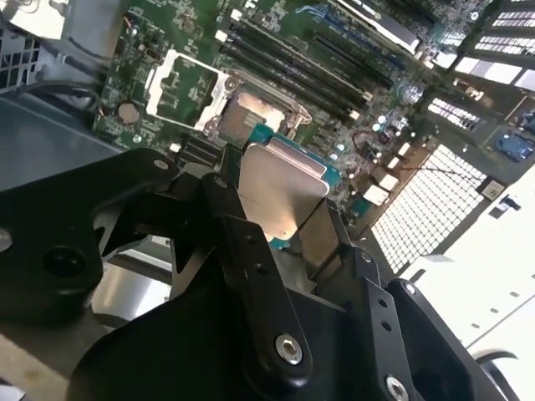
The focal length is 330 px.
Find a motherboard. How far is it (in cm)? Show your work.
Pixel: (331, 73)
Opposite edges: (102, 102), (416, 102)
Apparent size = 416 − 102 = 314 px
Actual size ≈ 31.6 cm
Distance from the camera = focal length × actual size / apparent size = 330 × 31.6 / 314 = 33.2 cm
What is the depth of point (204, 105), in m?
0.328
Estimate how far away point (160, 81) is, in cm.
31.9
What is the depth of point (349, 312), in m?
0.090
